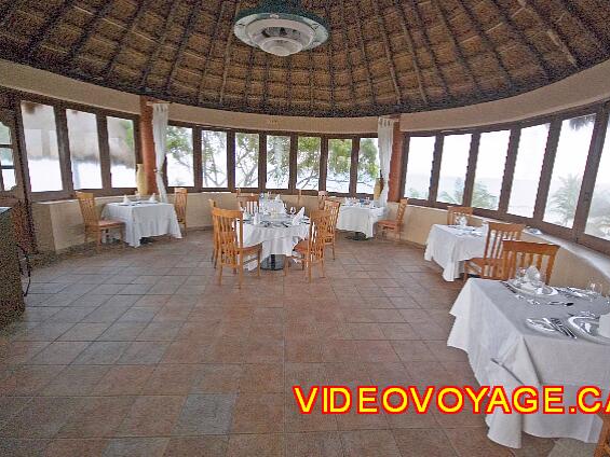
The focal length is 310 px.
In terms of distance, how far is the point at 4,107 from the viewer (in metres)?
4.57

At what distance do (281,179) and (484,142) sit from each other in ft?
15.6

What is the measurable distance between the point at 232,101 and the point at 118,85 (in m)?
2.40

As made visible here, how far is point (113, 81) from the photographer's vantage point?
596cm

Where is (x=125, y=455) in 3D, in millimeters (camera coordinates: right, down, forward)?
(-989, 1256, 1721)

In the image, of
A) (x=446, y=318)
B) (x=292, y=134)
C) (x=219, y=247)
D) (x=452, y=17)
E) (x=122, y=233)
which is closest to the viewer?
(x=446, y=318)

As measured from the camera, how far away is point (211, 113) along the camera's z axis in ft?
24.1

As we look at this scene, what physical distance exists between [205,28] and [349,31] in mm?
2700

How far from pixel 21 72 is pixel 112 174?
2115mm

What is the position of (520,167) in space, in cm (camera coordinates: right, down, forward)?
(351, -99, 497)

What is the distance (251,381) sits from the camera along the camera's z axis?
232cm

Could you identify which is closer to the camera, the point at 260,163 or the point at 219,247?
the point at 219,247

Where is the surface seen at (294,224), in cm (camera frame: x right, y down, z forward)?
(-15, -6, 450)

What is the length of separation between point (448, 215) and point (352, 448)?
4.42 metres

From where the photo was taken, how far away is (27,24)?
4497 mm

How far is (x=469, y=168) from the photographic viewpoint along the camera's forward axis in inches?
234

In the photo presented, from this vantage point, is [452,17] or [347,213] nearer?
[452,17]

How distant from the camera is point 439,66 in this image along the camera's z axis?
5.77 metres

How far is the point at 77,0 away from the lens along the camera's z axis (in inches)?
178

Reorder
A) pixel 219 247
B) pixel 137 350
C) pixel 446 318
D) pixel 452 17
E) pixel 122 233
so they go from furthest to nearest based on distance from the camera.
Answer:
pixel 122 233 > pixel 452 17 > pixel 219 247 > pixel 446 318 > pixel 137 350

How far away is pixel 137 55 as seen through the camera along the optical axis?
5814mm

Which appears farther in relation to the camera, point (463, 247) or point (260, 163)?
point (260, 163)

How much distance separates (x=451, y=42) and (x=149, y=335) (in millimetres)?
6205
